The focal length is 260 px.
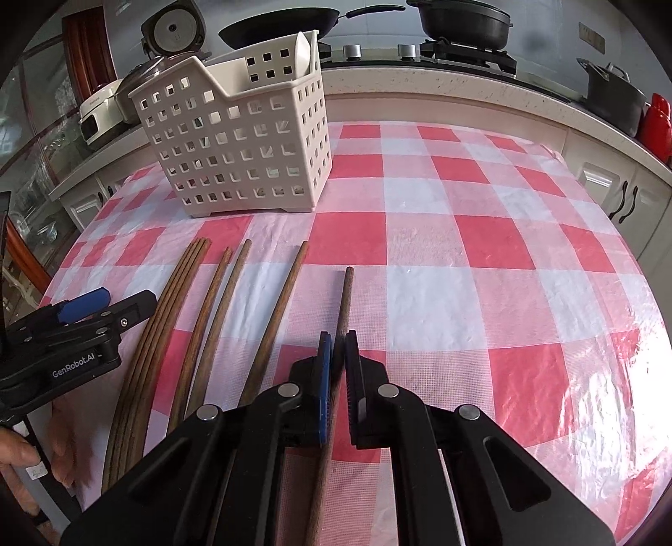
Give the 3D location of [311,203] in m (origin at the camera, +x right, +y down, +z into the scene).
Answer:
(-0.021, -0.059, 0.200)

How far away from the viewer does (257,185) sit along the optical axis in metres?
0.192

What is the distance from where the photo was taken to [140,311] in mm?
135

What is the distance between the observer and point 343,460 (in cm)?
9.5

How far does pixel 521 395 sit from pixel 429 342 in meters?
0.061

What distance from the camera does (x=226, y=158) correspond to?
17.5 cm

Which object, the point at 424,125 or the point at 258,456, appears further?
the point at 424,125

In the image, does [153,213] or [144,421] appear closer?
[144,421]

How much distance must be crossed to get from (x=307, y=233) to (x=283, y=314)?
7.1cm

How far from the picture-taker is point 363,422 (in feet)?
0.217

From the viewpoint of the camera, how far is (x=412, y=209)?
20.0 centimetres

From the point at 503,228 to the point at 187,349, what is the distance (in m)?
0.244

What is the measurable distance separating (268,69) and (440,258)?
21.8cm

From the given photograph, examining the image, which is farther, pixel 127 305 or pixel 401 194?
pixel 401 194

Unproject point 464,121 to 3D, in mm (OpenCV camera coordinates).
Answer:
(203, -250, 325)

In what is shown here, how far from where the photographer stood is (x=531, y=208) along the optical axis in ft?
0.625

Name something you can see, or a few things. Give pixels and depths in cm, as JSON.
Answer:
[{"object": "perforated cream utensil basket", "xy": [239, 142], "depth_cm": 16.1}, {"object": "single brown chopstick", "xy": [345, 303], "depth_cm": 14.8}]

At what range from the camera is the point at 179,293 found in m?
0.164
